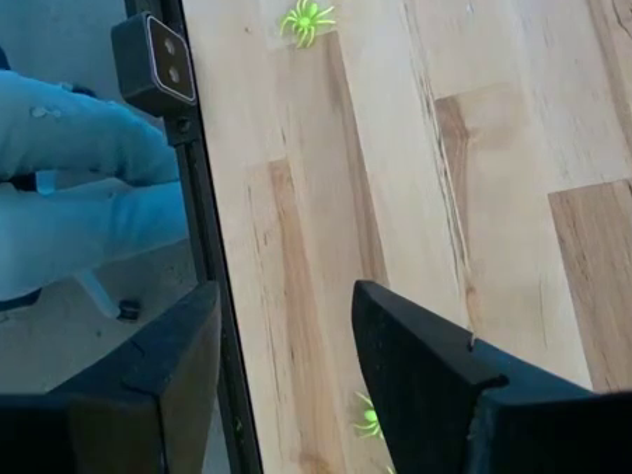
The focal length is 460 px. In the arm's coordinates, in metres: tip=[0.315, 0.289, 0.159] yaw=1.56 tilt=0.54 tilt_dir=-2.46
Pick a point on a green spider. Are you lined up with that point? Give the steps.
Green spider: pixel (304, 17)
Going straight down, the gripper lands at: (370, 266)
Gap right in the image ~ -0.039 m
Gap up in the image ~ 0.152 m
Image right, in the arm's axes = (cos(yaw), sin(yaw)) = (cos(1.56), sin(1.56)) = (0.011, 1.000)
Image up, in the arm's axes = (-sin(yaw), cos(yaw)) = (-1.000, 0.011)
Move = gap right * image right + gap up * image up = -0.039 * (0.011, 1.000) + 0.152 * (-1.000, 0.011) = (-0.152, -0.037) m
Goal = tip + move = (0.315, 0.289) + (-0.152, -0.037) = (0.163, 0.252) m
Distance to move = sqrt((-0.152)**2 + (-0.037)**2) = 0.156 m
Lined up (within 0.02 m)? 0.156 >= 0.02, so no
